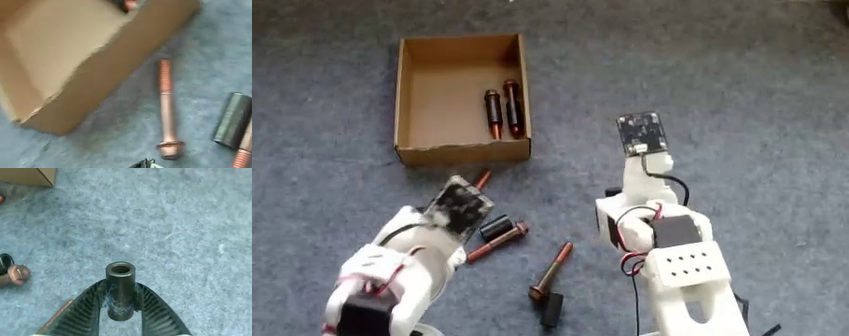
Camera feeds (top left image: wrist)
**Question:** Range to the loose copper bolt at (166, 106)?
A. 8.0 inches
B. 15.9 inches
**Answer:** A

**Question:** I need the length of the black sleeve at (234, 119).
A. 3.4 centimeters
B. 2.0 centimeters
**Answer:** A

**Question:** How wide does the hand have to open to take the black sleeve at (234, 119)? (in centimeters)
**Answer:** 1.7 centimeters

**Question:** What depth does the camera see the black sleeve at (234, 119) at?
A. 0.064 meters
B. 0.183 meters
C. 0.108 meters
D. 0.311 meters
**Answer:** B

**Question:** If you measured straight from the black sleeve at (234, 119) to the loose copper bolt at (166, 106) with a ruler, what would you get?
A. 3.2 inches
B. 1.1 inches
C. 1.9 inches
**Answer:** C

